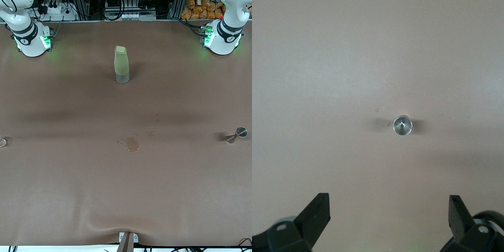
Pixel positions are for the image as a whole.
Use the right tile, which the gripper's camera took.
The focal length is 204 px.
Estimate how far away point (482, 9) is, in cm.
58.2
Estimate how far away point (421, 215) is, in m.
0.68
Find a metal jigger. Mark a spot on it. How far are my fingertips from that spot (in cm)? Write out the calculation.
Where the fingertips would meet: at (389, 205), depth ≈ 16.4 cm
Metal jigger: at (403, 125), depth ≈ 52.9 cm
Forward = object depth - fingertip depth = 52.9 - 16.4 = 36.5 cm
Right of the fingertips ≈ 1.4 cm
Down from the fingertips ≈ -7.0 cm
Total distance = sqrt(forward^2 + right^2 + down^2) = sqrt(36.5^2 + 1.4^2 + (-7.0)^2) = 37.2 cm
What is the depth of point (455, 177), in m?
0.66
